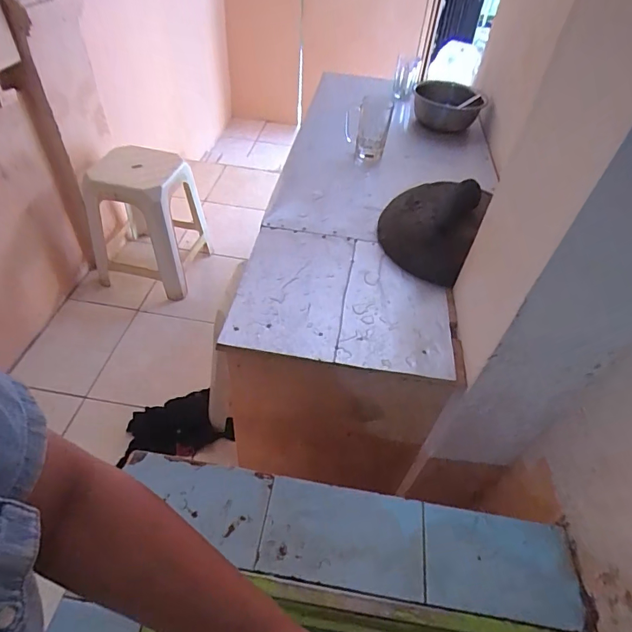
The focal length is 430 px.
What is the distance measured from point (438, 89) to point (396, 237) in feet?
2.802

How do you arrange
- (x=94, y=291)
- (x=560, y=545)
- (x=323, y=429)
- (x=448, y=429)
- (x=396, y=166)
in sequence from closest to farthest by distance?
(x=560, y=545), (x=448, y=429), (x=323, y=429), (x=396, y=166), (x=94, y=291)

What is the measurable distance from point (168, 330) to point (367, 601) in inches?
55.13

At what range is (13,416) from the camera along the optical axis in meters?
0.252

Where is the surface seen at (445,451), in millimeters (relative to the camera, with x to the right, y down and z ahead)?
(213, 222, 704)

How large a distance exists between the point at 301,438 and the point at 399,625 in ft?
1.073

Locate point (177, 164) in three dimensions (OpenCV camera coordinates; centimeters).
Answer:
(-52.6, -57.8, 163.2)

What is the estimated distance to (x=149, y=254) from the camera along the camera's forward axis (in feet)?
6.520

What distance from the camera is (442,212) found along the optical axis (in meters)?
0.763

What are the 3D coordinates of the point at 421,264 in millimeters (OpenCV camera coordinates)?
(192, -93, 780)

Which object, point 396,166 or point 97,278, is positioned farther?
point 97,278

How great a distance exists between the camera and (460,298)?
2.195 ft

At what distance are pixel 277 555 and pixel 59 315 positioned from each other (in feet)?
4.962

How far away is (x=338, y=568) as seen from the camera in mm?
502

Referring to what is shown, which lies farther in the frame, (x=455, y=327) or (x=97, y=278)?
(x=97, y=278)

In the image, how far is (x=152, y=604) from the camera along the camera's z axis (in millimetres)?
312

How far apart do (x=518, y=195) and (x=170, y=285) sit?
1405 millimetres

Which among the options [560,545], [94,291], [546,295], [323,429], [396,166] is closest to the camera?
[546,295]

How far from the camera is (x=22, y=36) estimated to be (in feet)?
3.802

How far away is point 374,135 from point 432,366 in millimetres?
692

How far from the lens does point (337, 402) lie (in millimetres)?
695

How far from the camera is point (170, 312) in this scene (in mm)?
1703

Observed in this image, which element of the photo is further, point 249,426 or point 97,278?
point 97,278
